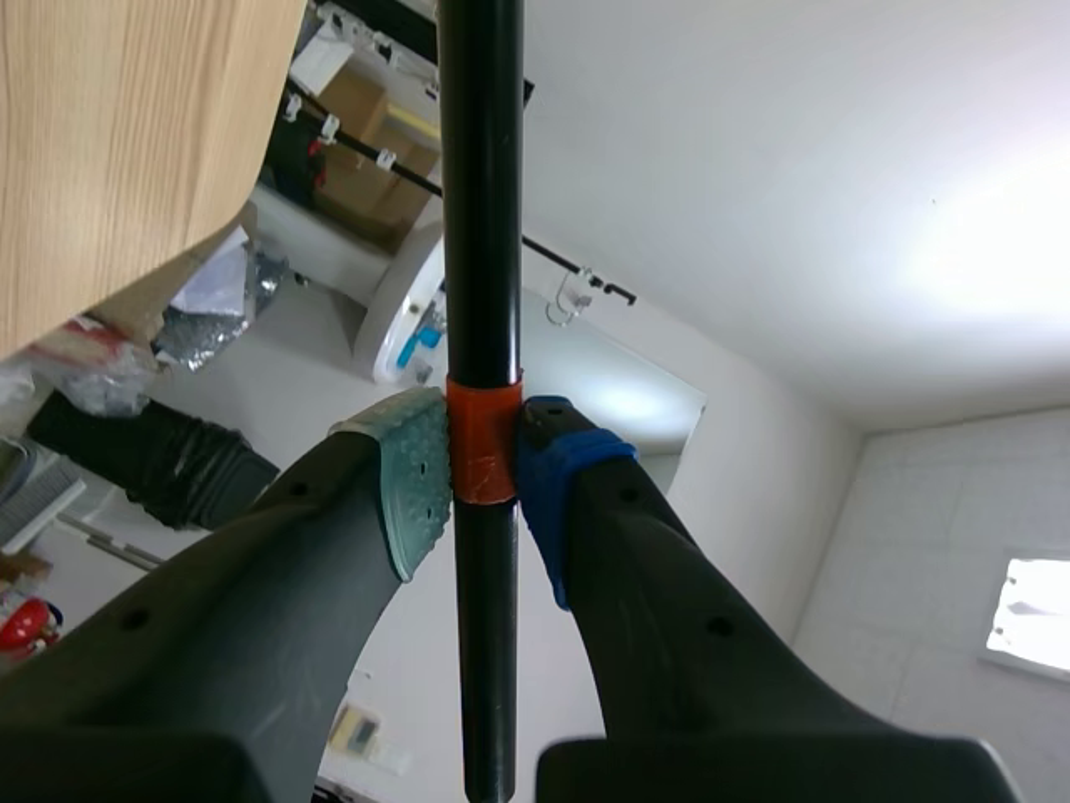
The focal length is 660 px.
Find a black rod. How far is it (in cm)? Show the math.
Position in the image: (484, 251)
Edge pixels: (447, 401), (520, 401)
Size in pixels = 520 − 447 = 73 px
True size ≈ 1.3 cm
Distance = focal length × true size / size in pixels = 660 × 1.3 / 73 = 11.8 cm
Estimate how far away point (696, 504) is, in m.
2.567
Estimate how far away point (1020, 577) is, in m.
1.838
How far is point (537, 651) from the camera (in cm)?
233.2
